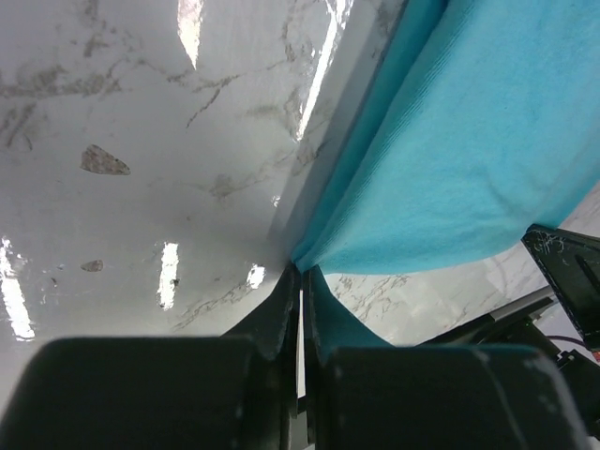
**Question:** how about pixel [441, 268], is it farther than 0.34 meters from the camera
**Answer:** no

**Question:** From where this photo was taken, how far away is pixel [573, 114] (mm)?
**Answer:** ~171 millimeters

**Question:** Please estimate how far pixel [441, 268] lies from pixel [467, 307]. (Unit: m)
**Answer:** ~0.14 meters

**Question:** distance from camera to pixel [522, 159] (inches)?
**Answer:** ~7 inches

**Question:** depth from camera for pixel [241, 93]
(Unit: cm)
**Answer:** ~9 centimeters

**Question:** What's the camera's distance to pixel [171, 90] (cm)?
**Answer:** ~8 centimeters

